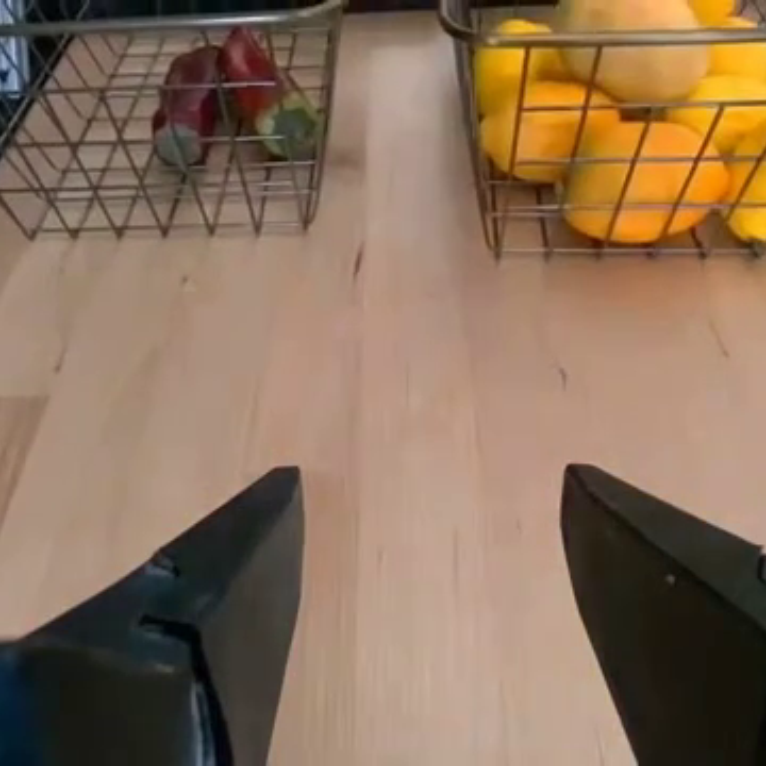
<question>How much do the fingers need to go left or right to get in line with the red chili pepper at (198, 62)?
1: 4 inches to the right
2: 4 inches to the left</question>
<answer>2</answer>
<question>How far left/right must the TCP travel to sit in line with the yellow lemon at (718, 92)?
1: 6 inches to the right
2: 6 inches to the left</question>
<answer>1</answer>
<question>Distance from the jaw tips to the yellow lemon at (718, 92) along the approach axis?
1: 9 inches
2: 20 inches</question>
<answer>1</answer>
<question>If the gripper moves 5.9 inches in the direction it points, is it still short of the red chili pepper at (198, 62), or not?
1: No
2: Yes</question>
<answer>2</answer>
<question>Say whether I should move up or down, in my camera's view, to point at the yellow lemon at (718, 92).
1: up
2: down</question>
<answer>1</answer>
